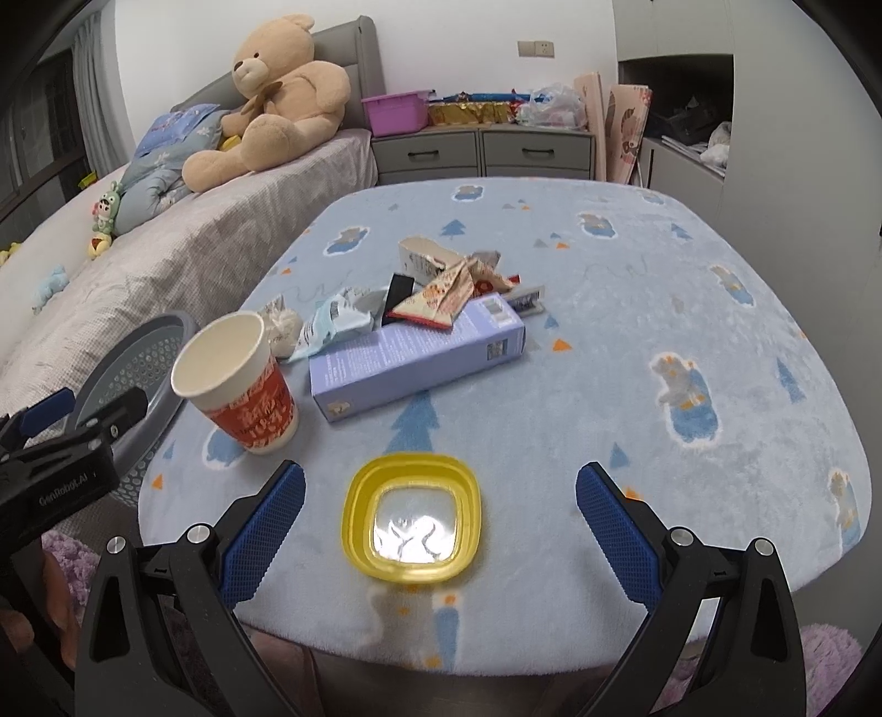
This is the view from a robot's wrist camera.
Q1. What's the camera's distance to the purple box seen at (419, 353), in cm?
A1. 21.7 centimetres or so.

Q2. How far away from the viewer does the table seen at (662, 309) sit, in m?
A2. The camera is 0.271 metres from the table seen at (662, 309).

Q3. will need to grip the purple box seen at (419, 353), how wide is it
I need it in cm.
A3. Just about 5.0 centimetres.

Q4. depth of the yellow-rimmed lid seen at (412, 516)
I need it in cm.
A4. 17.5 centimetres from the camera.

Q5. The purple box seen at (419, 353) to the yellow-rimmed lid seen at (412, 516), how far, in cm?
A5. approx 10.0 centimetres

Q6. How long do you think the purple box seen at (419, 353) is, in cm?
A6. Around 15.0 centimetres long.

